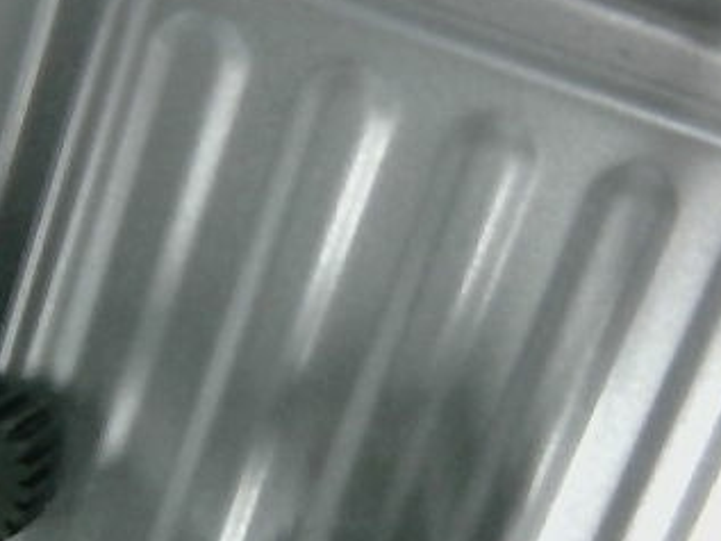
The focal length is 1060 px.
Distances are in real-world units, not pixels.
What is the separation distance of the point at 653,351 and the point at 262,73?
0.07 metres

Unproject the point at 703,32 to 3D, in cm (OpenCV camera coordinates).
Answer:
(4.3, -3.0, 13.9)

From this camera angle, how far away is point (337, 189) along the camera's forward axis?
0.461 feet

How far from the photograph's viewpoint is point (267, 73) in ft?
0.45

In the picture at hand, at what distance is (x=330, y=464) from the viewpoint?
14.7 cm

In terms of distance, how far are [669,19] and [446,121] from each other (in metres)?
0.03

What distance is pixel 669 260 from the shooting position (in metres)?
0.14

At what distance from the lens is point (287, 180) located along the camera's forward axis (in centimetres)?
14.0

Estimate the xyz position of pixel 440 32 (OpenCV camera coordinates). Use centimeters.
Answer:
(1.0, -3.0, 13.8)

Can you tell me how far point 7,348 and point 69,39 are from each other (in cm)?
4.2

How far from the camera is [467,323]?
0.14 metres

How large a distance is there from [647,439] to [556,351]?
0.02m

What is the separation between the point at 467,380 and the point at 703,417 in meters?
0.03

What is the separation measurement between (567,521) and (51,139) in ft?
0.29

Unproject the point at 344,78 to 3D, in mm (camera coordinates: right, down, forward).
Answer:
(-2, -25, 138)

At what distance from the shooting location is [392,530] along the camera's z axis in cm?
14.9

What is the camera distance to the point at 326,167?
140 mm

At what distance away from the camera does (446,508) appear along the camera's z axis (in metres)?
0.15
